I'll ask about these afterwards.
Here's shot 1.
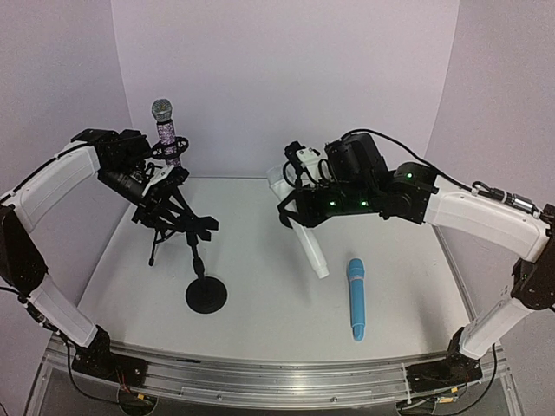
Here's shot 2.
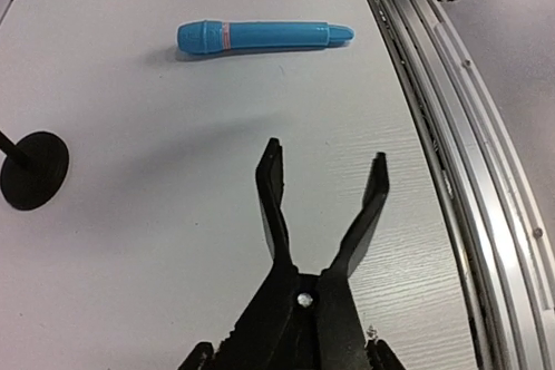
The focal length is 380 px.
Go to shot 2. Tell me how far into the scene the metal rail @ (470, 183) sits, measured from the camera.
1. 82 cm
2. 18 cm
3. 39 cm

3.

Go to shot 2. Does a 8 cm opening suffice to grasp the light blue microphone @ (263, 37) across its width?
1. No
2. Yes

2.

